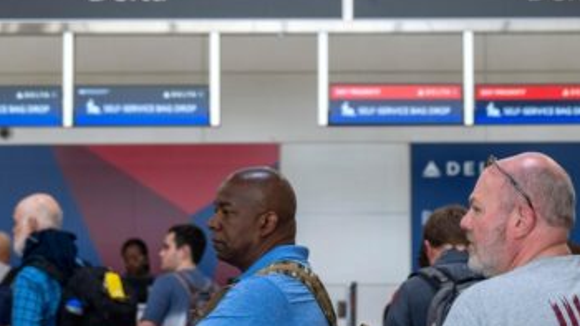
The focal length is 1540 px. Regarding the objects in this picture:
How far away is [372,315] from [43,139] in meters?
2.81

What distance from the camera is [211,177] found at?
11683 millimetres

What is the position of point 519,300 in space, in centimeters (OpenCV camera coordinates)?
(39, 23, 258)

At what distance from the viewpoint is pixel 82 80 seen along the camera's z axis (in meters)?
11.7

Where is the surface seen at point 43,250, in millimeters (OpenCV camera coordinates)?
(-981, 351, 6197)

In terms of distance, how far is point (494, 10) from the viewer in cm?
723

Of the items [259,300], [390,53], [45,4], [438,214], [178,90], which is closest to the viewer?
[259,300]

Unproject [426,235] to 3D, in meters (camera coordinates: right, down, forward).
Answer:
(0.46, 0.24, 5.15)

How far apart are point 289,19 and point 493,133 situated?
4.72 metres

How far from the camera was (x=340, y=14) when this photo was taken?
7.23 meters

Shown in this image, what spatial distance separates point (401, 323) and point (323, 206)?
689 centimetres

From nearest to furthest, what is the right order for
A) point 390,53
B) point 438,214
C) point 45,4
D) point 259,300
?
point 259,300 → point 438,214 → point 45,4 → point 390,53

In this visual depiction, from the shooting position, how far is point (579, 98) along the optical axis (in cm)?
875

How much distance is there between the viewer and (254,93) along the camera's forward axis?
11752 mm

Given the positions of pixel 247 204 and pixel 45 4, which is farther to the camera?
pixel 45 4

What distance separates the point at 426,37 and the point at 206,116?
333 cm

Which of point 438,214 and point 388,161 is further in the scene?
point 388,161

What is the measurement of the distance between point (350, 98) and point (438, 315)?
4.24 m

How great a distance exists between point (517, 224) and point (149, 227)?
359 inches

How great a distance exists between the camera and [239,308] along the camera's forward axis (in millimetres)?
2927

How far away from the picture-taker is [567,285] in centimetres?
264

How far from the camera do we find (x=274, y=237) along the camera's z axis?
10.3 feet

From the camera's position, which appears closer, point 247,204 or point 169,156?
point 247,204
